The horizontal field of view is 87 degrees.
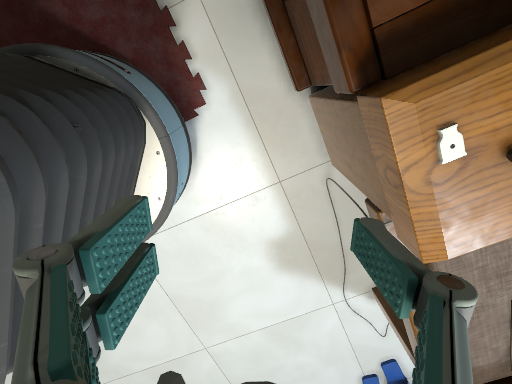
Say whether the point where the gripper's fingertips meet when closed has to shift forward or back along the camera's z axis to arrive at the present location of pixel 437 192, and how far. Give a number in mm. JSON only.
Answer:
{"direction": "forward", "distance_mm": 197}

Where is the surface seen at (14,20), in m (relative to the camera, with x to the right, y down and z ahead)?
(-0.637, -0.452, 0.705)

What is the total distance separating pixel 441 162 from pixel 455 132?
35 millimetres

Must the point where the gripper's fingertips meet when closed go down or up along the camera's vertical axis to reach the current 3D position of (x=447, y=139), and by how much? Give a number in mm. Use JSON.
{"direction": "up", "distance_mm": 83}

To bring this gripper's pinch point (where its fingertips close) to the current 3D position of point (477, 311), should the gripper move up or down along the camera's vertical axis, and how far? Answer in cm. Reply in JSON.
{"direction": "down", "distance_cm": 22.4}

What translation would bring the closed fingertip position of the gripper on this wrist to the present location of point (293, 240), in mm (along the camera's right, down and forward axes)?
(137, 152, 842)

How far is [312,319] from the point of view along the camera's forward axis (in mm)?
1109

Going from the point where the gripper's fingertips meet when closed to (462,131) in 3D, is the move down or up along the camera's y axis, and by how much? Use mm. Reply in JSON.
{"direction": "up", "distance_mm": 93}

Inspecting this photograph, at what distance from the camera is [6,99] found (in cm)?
29.1

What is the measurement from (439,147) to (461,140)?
0.023m

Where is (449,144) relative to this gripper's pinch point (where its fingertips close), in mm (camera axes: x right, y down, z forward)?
(218, -78, 169)

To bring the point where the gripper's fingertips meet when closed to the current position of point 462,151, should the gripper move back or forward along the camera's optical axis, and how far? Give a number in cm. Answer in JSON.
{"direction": "forward", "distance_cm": 17.2}

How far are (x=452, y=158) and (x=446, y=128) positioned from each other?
0.037m

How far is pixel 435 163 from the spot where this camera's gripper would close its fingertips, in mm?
287

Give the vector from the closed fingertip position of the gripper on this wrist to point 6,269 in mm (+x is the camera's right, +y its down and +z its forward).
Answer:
(-255, 55, 144)

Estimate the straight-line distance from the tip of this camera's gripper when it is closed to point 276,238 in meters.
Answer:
0.853

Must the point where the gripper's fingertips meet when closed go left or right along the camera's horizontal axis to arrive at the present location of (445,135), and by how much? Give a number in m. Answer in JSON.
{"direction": "right", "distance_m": 0.211}

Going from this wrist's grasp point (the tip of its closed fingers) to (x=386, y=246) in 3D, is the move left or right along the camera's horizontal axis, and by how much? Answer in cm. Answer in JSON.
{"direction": "right", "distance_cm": 5.4}

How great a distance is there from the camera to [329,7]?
380mm

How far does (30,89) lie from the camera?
359 mm
